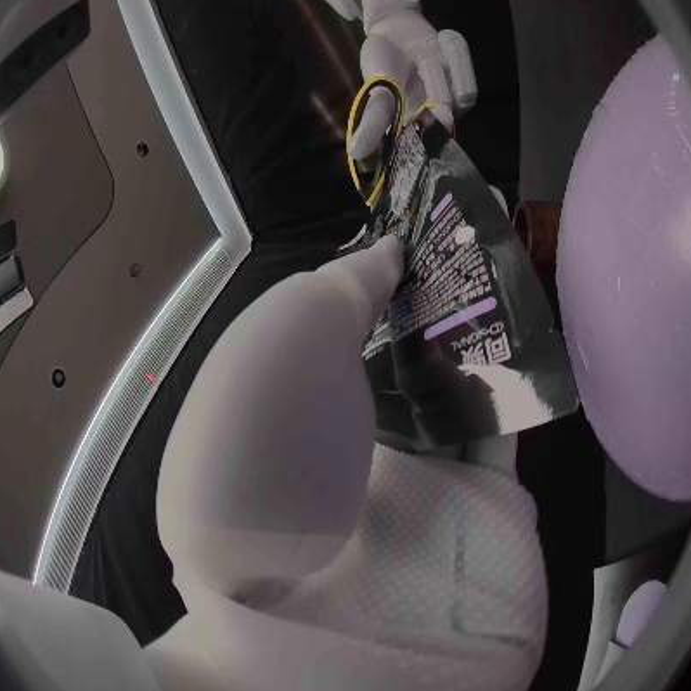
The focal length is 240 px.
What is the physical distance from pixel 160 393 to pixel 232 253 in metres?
0.886

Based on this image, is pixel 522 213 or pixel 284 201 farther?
pixel 284 201

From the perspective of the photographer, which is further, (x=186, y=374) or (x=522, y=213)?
(x=186, y=374)

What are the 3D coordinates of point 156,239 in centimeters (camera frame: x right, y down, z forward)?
(-107.3, -46.3, 101.0)

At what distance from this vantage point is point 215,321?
1288 millimetres

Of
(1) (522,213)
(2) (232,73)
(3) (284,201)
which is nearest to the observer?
(1) (522,213)

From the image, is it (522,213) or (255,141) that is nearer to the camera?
(522,213)

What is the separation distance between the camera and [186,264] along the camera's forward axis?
3.947 ft

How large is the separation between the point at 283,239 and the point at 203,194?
584mm

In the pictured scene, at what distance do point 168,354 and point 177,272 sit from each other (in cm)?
40.2

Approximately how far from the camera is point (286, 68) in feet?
2.567

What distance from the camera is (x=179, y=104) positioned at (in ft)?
2.854

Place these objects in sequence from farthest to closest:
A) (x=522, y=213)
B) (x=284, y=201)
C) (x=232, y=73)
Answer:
(x=284, y=201), (x=232, y=73), (x=522, y=213)

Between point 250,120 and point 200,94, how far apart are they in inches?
15.94

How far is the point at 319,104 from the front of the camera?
0.884m

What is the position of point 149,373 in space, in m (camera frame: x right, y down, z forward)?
(-1.142, 0.156, 1.086)

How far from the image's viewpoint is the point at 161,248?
41.21 inches

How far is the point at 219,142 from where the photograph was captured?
1134 millimetres

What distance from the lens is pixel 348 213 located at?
123.4 centimetres

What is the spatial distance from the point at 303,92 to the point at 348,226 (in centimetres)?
61.2

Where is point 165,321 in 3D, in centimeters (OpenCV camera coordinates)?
(-106.1, -9.6, 113.4)

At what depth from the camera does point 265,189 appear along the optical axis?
1299 mm

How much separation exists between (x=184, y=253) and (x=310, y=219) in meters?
0.813
